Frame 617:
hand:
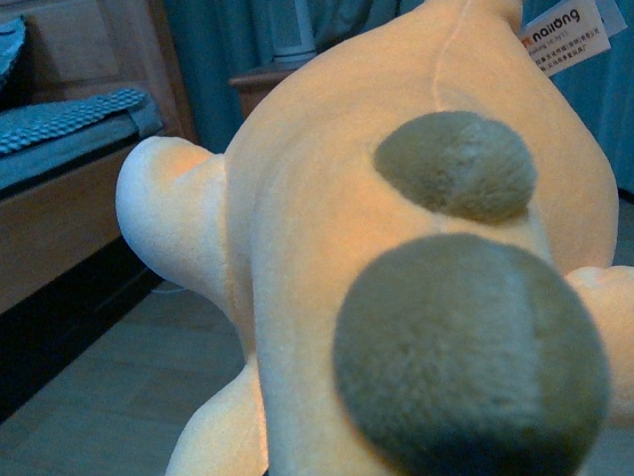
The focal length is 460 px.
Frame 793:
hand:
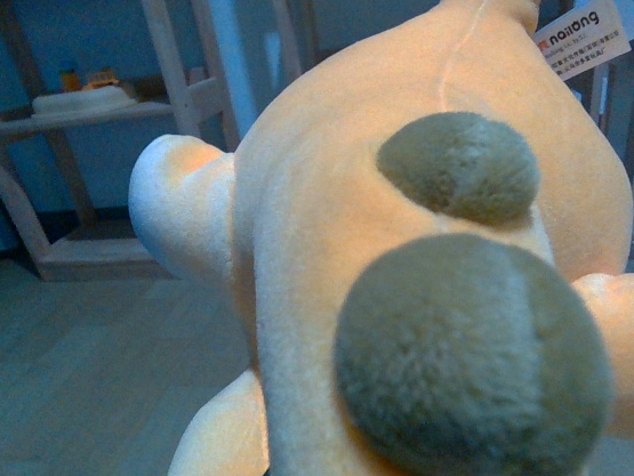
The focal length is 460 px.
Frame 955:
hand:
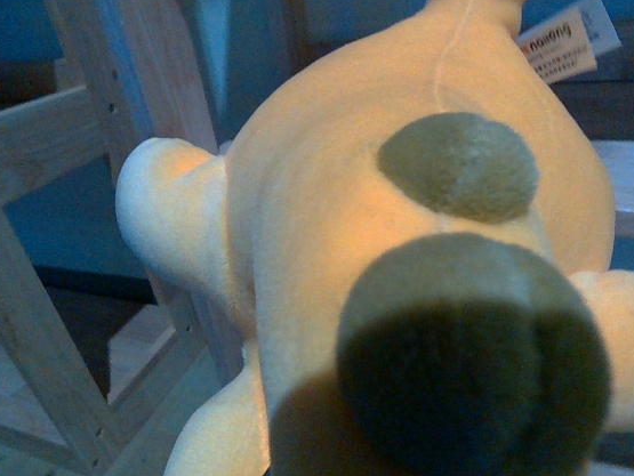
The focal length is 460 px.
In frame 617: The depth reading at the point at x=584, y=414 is 3.3in.
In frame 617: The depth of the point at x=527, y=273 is 3.5in.
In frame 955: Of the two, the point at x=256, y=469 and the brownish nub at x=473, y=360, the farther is the point at x=256, y=469.
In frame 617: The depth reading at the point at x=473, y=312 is 3.2in.
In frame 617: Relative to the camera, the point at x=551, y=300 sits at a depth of 3.4in.
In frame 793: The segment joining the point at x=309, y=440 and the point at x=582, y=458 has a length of 1.7in.
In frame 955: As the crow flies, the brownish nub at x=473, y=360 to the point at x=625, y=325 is 2.5in.
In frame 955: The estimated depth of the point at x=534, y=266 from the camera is 2.9in.
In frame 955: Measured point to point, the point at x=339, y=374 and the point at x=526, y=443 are 1.1in apart.
